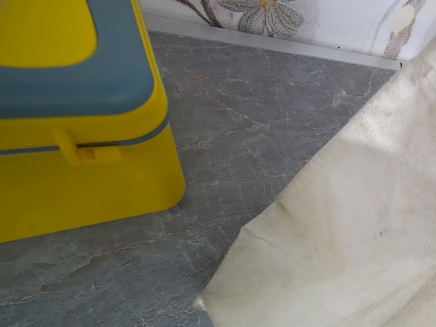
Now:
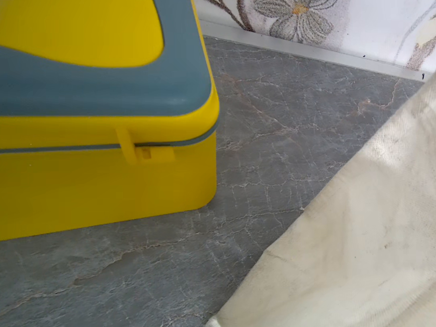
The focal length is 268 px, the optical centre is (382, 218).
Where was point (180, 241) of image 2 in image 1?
[150, 243]
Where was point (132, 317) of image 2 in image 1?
[103, 320]
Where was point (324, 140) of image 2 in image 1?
[298, 134]
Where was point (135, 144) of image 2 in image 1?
[77, 146]
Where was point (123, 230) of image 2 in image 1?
[89, 234]
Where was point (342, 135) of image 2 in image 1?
[316, 129]
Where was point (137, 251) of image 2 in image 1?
[105, 254]
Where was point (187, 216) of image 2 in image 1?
[156, 217]
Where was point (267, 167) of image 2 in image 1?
[238, 164]
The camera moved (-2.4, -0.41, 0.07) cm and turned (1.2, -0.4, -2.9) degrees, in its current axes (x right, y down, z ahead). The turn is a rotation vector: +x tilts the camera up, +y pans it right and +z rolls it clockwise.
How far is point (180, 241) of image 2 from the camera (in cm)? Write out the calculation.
Same point in image 1: (150, 243)
Lens distortion: small
Corrected for the turn = (150, 243) rotated by (-1.2, 0.4, 2.9) degrees = (152, 237)
Parallax in x = 152 - 180 = -28 px
Pixels from centre = 152 - 382 = -230 px
Depth = (focal length × move right - pixels from centre × move ahead) / parallax = (268 × (-2.4) - (-230) × 0.07) / (-28) = (-643.2 - (-16.1)) / (-28) = -627.1 / (-28) = 22.4 cm
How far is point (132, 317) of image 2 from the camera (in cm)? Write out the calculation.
Same point in image 1: (103, 320)
Lens distortion: small, but non-square pixels can throw off triangulation
Depth ≈ 20.0 cm
